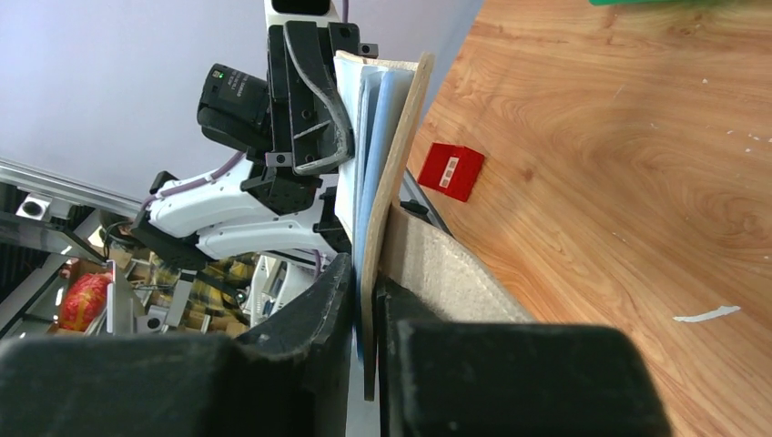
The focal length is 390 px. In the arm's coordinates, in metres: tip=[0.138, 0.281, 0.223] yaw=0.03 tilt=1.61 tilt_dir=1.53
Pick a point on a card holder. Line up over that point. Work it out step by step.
Card holder: at (386, 155)
Where the gripper would land: (693, 371)
Error right in the image ≈ 0.048 m (measured in the arm's xy plane; from this camera angle, the point appears left of the landing spot)
Error up in the image ≈ 0.002 m
Image right, in the arm's axes = (cos(yaw), sin(yaw)) = (cos(0.03), sin(0.03)) = (1.000, 0.030)
Image up, in the arm's axes = (-sin(yaw), cos(yaw)) = (-0.030, 1.000)
Move = error right × image right + error up × image up = 0.048 × (1.000, 0.030) + 0.002 × (-0.030, 1.000) = (0.048, 0.003) m
Target = tip + move = (0.138, 0.281) + (0.048, 0.003) = (0.186, 0.284) m
Distance to move = √(0.048² + 0.003²) = 0.048 m
Already lined up (within 0.02 m)? 0.048 ≥ 0.02, so no
